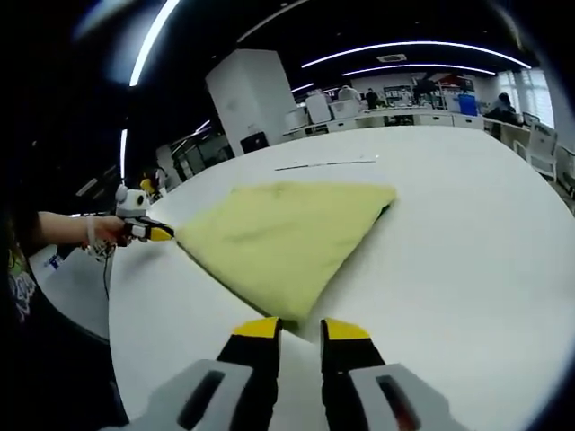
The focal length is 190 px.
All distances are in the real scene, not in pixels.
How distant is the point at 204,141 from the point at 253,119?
3216mm

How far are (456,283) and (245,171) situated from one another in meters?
0.734

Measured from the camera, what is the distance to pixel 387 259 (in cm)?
14.5

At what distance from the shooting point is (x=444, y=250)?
0.127 meters

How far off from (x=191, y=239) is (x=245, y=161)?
799 mm

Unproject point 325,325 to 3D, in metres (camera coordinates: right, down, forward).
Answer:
(0.016, 0.053, 0.094)

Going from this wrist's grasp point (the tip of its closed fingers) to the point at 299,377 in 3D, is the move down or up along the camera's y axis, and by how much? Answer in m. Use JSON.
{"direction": "down", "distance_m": 0.033}

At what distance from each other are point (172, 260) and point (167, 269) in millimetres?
24

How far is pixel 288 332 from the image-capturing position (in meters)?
0.118

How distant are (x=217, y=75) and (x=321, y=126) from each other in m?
2.121

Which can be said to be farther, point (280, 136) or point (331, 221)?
point (280, 136)

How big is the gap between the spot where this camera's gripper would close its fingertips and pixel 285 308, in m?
0.020

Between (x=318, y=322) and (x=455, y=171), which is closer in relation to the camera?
(x=318, y=322)

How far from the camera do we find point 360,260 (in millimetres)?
154

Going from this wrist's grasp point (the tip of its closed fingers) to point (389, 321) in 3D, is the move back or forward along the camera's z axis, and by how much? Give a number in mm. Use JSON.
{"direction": "back", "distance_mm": 26}

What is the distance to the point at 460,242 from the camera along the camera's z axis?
0.125m

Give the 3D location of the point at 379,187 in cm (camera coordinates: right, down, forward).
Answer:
(11.3, -5.9, 23.9)

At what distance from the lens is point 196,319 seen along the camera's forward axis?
0.147m

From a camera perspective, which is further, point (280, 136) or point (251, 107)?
point (280, 136)

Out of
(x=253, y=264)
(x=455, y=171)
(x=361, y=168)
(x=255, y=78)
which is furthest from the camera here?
(x=255, y=78)

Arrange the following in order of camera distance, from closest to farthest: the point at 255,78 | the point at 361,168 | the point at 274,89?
the point at 361,168, the point at 255,78, the point at 274,89

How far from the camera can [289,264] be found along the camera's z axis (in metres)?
0.167

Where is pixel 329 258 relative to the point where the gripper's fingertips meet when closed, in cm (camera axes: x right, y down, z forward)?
(1.5, -3.2, 2.7)

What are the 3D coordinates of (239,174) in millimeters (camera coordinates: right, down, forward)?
(-224, -213, 686)

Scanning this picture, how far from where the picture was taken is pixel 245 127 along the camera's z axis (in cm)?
263.4

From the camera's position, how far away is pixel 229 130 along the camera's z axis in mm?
2844

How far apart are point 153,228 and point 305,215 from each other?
0.311 metres
